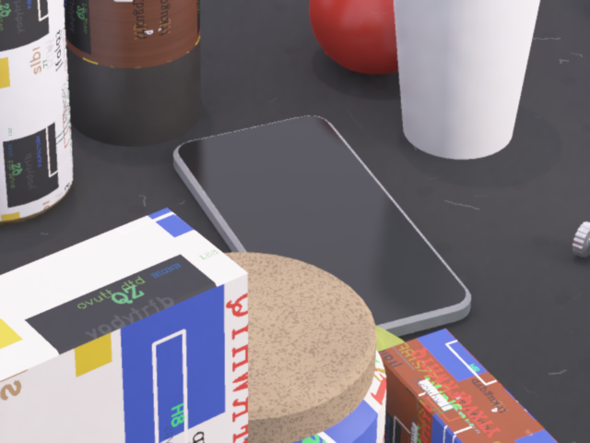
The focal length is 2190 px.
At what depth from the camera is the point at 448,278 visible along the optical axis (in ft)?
2.86

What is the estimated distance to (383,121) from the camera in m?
0.98

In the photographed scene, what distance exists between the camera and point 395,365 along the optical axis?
705 millimetres

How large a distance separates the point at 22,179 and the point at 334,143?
14.0cm

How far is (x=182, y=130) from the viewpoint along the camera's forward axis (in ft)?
3.18

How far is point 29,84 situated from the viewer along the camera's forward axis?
877 mm

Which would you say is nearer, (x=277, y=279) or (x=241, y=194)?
(x=277, y=279)

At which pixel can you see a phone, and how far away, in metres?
(322, 218), 0.906 metres

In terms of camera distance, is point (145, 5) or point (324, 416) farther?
point (145, 5)

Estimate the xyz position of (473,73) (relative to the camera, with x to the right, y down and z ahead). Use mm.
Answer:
(76, -63, 928)

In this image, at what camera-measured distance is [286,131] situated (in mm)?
960

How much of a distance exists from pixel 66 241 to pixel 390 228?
0.13 m

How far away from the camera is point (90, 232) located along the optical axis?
0.91 m

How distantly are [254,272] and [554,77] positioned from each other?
35.9 cm

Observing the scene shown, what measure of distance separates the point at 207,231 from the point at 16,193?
0.265 ft

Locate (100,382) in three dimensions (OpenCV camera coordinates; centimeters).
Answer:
(-4.9, 4.1, 55.3)

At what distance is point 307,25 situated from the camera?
1.05m
